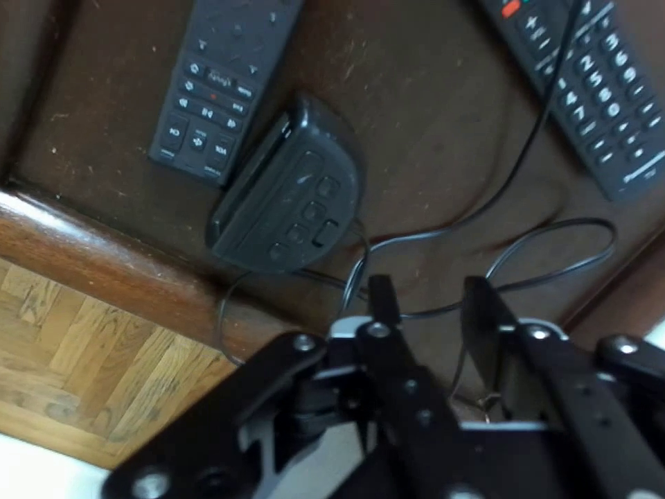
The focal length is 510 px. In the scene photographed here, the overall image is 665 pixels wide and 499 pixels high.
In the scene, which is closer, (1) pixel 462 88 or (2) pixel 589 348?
(1) pixel 462 88

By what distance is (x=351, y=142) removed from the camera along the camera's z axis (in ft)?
0.882

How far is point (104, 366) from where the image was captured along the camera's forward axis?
4.058 feet

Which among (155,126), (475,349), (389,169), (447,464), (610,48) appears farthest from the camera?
(389,169)

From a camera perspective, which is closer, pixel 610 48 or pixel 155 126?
pixel 610 48

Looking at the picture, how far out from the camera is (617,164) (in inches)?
11.14

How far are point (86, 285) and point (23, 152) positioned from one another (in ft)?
0.265

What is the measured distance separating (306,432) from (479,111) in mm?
229

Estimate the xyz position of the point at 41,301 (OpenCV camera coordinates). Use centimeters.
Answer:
(-64.3, 11.6, 112.8)

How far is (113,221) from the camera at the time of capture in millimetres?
306

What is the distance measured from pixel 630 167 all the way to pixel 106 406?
1.340 m

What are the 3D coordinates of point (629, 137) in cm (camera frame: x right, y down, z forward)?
(16.0, -6.0, 27.5)

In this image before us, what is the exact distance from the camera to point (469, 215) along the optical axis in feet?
1.044

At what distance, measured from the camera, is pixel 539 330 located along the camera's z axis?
0.418 ft

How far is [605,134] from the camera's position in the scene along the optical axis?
273mm

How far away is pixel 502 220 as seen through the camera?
0.331 meters

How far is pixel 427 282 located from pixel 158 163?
19.0cm

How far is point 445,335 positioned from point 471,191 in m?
0.115

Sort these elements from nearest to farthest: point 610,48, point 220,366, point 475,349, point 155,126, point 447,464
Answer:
point 447,464
point 475,349
point 610,48
point 155,126
point 220,366

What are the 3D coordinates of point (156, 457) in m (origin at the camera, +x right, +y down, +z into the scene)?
(-0.029, 0.035, 0.084)

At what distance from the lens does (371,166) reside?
30.3 cm

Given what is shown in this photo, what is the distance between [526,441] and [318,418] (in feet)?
0.155
